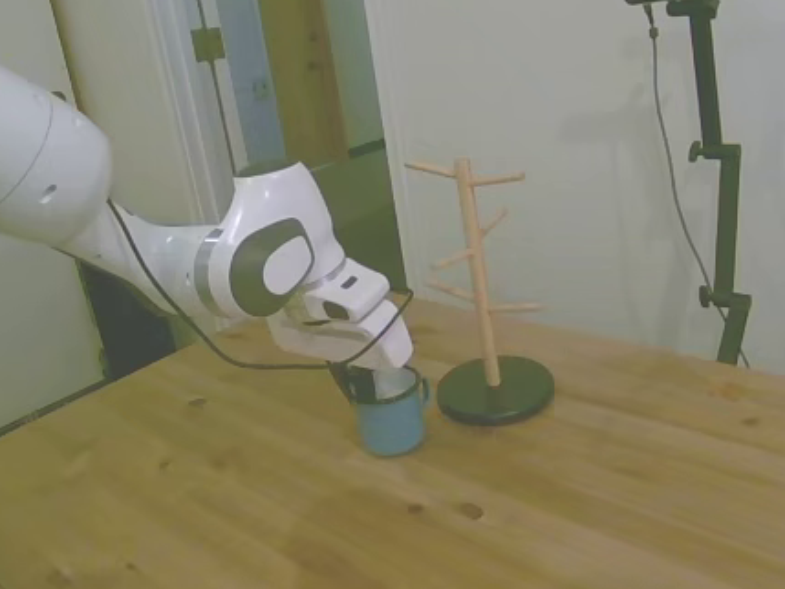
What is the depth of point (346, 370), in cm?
85.8
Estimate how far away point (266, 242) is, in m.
0.69
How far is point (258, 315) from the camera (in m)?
0.69
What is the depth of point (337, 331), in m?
0.82
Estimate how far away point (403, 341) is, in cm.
79.2
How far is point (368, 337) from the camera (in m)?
0.79
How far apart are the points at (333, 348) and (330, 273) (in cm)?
10.9
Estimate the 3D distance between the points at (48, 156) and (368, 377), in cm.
48.4
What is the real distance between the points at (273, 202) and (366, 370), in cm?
26.1
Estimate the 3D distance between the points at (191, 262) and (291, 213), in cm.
10.9
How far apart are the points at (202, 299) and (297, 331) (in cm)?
18.9
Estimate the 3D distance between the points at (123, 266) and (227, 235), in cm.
10.5
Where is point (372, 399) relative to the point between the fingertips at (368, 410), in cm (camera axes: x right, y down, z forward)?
0.6, -1.7, -1.2
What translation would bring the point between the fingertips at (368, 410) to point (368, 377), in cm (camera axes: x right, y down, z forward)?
0.3, -4.8, -2.7
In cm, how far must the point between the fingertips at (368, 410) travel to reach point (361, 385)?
5.6
